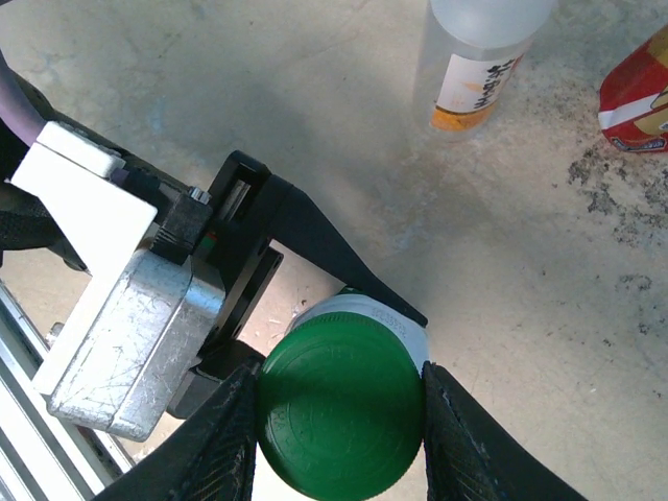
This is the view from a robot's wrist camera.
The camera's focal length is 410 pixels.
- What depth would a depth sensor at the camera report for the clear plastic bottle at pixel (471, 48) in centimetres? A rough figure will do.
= 20
